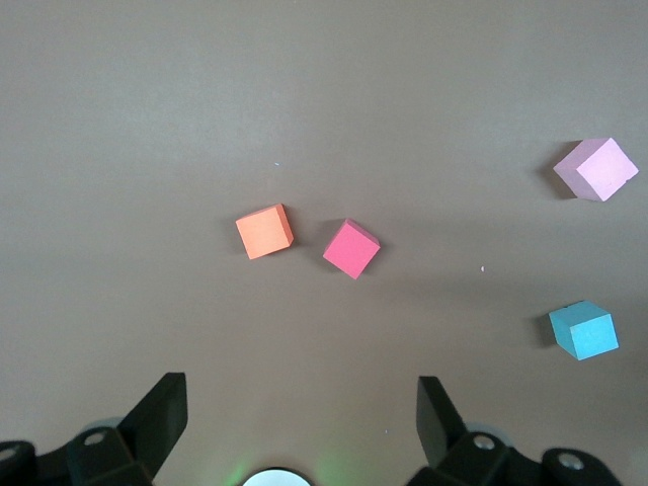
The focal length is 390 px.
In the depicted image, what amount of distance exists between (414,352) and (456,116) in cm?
38.3

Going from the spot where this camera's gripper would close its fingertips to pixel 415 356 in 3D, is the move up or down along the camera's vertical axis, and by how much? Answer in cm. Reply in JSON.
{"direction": "down", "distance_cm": 12.3}

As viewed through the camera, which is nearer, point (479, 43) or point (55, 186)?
point (479, 43)

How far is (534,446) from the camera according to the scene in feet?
2.27

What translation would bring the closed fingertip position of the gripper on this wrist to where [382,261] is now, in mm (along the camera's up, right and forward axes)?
(39, 98, 465)

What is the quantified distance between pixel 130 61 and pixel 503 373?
0.77m

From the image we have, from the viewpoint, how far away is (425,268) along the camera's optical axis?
2.070ft

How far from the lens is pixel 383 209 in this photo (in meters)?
0.61

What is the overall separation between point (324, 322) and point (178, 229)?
279mm

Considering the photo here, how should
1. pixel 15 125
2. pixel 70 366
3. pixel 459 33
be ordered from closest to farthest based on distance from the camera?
pixel 459 33 < pixel 15 125 < pixel 70 366

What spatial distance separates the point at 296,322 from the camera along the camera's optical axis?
2.142 ft

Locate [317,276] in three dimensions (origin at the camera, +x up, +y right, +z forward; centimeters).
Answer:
(-4.8, -1.6, 63.7)

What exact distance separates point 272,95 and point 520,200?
1.351 ft

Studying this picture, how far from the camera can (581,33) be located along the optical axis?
556mm

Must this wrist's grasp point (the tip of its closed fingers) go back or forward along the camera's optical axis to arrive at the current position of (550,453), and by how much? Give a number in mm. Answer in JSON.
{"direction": "back", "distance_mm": 63}

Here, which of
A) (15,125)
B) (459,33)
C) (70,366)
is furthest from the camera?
(70,366)

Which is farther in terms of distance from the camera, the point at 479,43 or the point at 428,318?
the point at 428,318

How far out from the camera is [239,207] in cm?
61.5

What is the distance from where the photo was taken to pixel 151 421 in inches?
4.73

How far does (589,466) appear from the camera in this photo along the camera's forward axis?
0.09 m

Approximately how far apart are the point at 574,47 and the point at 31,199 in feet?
2.80

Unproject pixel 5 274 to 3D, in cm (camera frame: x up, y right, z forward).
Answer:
(-4.6, -53.2, 64.4)

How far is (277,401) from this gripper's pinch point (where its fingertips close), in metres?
0.56

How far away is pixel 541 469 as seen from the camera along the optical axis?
0.10 m

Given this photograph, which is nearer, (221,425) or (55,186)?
(55,186)

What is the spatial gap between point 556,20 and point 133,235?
2.328 ft

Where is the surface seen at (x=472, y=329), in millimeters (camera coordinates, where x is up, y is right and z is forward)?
(-137, 241, 651)
